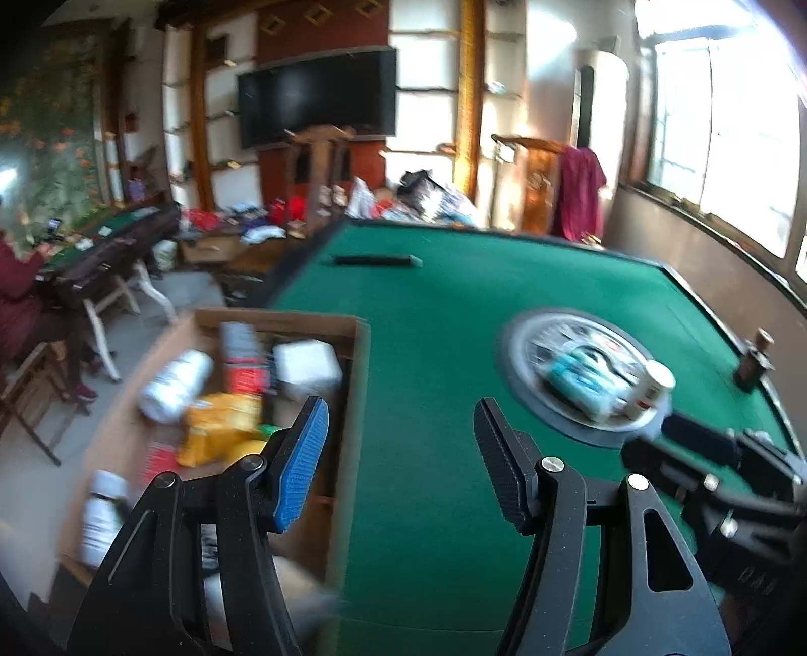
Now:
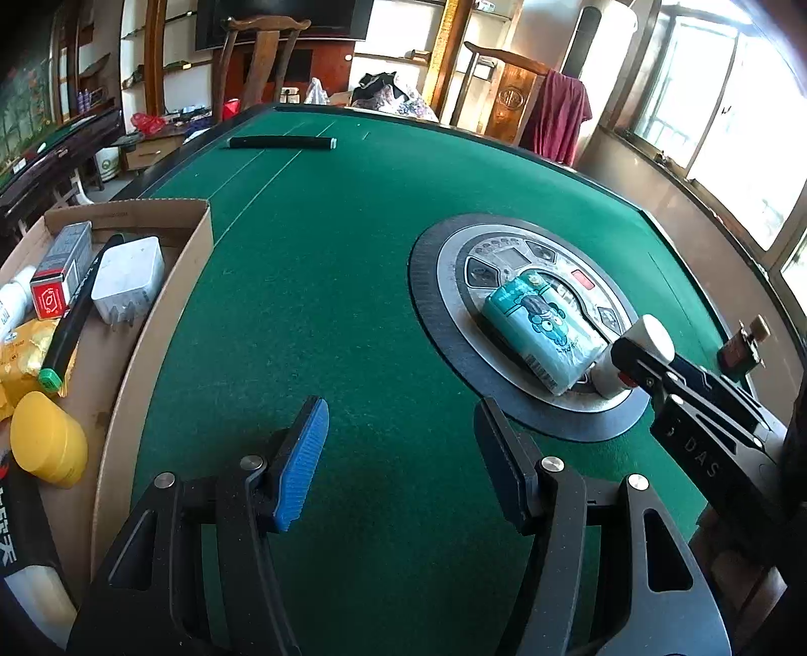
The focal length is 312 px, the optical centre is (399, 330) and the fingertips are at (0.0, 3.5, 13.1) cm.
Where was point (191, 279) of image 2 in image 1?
[364, 373]
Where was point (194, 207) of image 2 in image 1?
[349, 322]
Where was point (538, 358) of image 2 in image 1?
[584, 401]
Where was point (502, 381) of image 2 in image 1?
[564, 418]
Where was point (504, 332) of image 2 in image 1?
[560, 389]
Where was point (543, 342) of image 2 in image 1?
[586, 391]
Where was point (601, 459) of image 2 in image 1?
[628, 464]
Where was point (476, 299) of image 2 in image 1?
[540, 371]
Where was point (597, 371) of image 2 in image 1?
[627, 404]
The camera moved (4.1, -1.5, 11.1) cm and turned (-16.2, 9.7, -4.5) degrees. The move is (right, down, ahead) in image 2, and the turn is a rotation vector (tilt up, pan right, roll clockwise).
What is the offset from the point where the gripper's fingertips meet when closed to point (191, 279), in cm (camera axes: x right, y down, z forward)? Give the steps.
In image 1: (364, 373)
Lens distortion: too large to triangulate
Depth by eye ≈ 15.6 cm
Right of the camera ≈ -12.6 cm
Down from the camera ≈ -3.1 cm
From the fingertips = (right, down, depth) − fingertips = (-12.6, -3.1, 15.6) − (0.0, 3.5, 13.1) = (-12.6, -6.6, 2.5) cm
Between the fingers? no
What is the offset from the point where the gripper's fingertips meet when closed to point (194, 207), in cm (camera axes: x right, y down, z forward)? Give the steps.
In image 1: (349, 322)
Lens distortion: too large to triangulate
Depth by eye ≈ 16.0 cm
Right of the camera ≈ -13.4 cm
Down from the camera ≈ -8.0 cm
From the fingertips = (right, down, depth) − fingertips = (-13.4, -8.0, 16.0) − (0.0, 3.5, 13.1) = (-13.4, -11.5, 2.9) cm
Between the fingers? no
